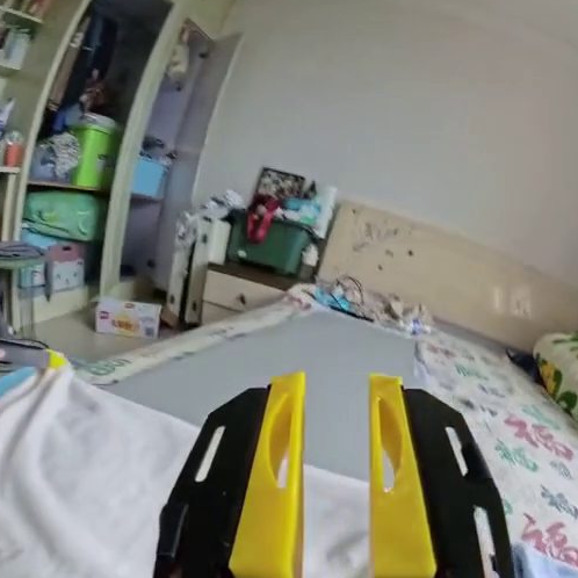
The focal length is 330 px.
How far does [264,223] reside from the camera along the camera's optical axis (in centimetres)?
236.5

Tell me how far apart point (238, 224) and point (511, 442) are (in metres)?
2.247

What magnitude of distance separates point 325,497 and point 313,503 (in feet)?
0.069

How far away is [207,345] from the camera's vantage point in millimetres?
883

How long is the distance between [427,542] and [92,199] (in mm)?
2901

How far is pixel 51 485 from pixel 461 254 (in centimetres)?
265.6

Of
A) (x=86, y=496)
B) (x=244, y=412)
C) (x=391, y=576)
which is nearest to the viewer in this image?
(x=391, y=576)

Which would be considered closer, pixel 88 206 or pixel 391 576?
pixel 391 576

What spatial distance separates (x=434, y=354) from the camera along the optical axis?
1.461 m

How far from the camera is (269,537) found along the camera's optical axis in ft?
0.180

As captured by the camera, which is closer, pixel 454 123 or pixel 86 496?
pixel 86 496

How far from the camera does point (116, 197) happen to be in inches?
93.40

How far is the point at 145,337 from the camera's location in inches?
86.03

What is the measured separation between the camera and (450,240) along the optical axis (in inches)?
93.10

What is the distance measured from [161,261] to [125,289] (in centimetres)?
42.8

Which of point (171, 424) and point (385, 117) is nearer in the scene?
point (171, 424)

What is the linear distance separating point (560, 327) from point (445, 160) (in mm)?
1654

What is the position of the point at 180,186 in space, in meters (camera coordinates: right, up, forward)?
(-0.999, 0.975, 2.993)

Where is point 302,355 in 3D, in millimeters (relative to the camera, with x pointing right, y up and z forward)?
(37, -190, 933)

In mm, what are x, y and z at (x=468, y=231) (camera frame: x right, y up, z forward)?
(1368, 515, 2360)

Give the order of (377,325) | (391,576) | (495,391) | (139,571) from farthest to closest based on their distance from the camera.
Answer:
(377,325), (495,391), (139,571), (391,576)

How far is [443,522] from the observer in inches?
2.06

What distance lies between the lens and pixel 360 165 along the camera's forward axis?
8.423 ft
